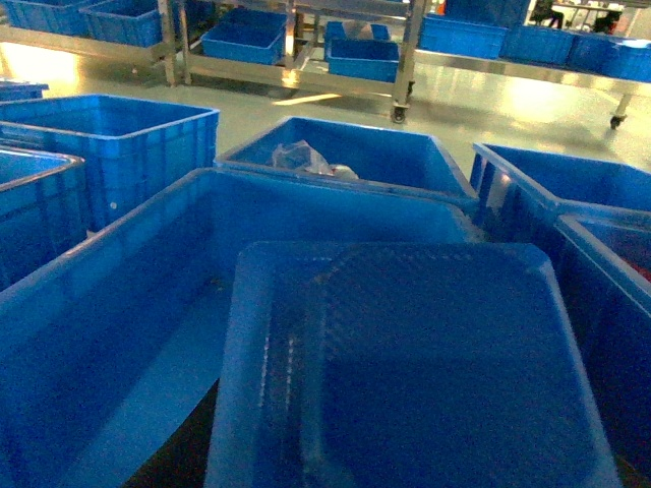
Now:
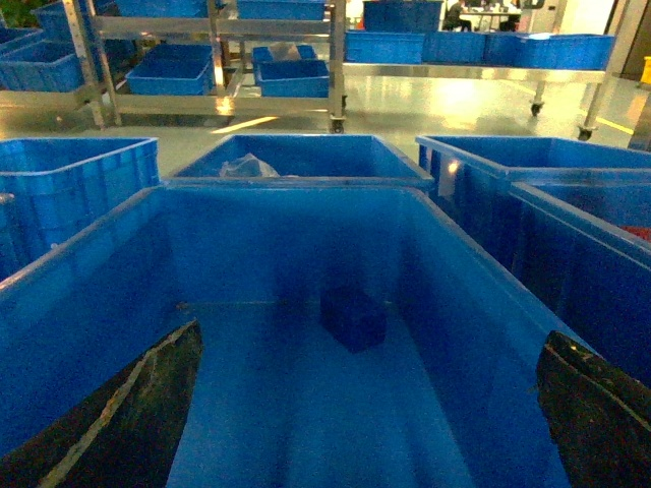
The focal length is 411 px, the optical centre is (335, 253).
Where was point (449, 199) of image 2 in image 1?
[495, 213]
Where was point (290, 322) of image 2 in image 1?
hidden
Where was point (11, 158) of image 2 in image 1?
[88, 111]
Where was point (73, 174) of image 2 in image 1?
[138, 140]
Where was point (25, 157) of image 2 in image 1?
[100, 112]
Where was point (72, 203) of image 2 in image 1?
[133, 168]
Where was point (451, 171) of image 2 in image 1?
[504, 183]
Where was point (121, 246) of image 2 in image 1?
[168, 225]
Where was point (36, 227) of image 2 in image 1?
[99, 186]
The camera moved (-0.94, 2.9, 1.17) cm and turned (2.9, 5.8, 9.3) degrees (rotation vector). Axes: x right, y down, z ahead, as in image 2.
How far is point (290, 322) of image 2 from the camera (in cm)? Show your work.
Match in image 1: hidden, so can't triangulate
Depth by eye: about 49.7 cm
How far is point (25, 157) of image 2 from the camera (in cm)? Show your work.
Match in image 1: (100, 112)
Lens distortion: small
Without the rotation = (100, 112) rotated by (-2.9, -5.8, -9.3) degrees = (26, 171)
Disparity in y = 171 - 157 = 14 px
Pixels from centre = 171 - 253 = -82 px
Depth = (focal length * move down - pixels from centre * move ahead) / disparity = (411 * 2.9 - (-82) * 1.17) / 14 = (1191.9 - (-95.94)) / 14 = 1287.84 / 14 = 92.0 cm
